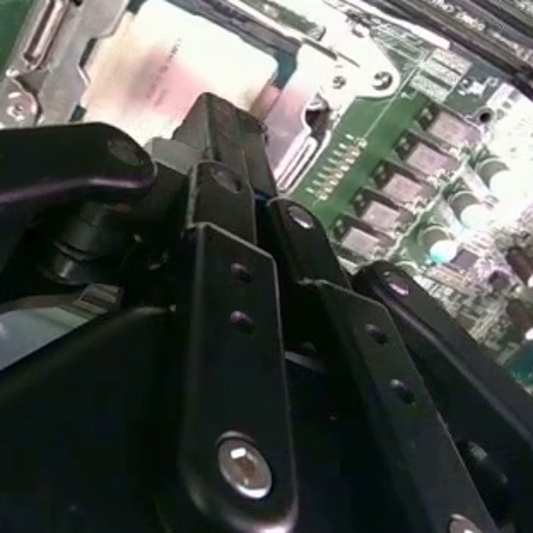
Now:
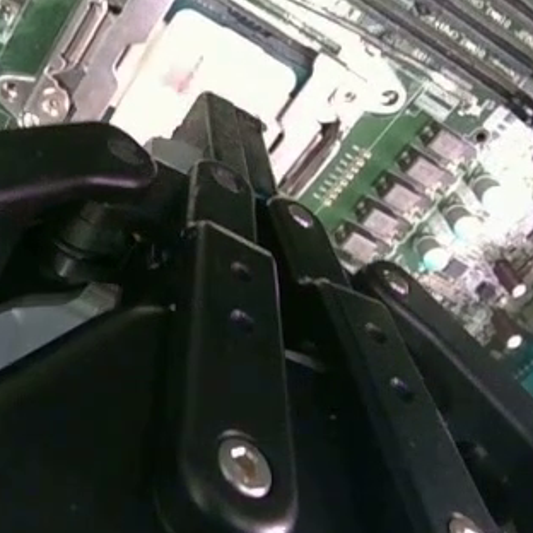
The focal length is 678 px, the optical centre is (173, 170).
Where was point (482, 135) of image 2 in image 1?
[486, 115]
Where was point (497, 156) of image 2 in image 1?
[504, 137]
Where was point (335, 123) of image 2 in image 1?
[324, 111]
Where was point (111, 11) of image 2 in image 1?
[73, 4]
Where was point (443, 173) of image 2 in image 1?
[445, 158]
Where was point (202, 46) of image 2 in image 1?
[176, 37]
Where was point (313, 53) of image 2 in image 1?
[296, 38]
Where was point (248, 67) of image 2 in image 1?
[225, 56]
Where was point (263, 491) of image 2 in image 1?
on the gripper
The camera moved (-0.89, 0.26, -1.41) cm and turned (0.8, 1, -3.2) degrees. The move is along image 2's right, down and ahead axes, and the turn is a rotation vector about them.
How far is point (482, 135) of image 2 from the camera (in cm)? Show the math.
Same point in image 1: (486, 115)
Lens distortion: small
Corrected for the turn = (486, 115) rotated by (-0.8, -1, 3.2) degrees = (474, 142)
Parallax in x = 474 − 482 = -8 px, too small to triangulate
Estimated depth ≈ 20.4 cm
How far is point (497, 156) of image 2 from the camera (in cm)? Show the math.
Same point in image 1: (504, 137)
Lens distortion: small
Corrected for the turn = (504, 137) rotated by (-0.8, -1, 3.2) degrees = (490, 165)
Parallax in y = 165 − 156 = 9 px, too small to triangulate
Estimated depth ≈ 20.7 cm
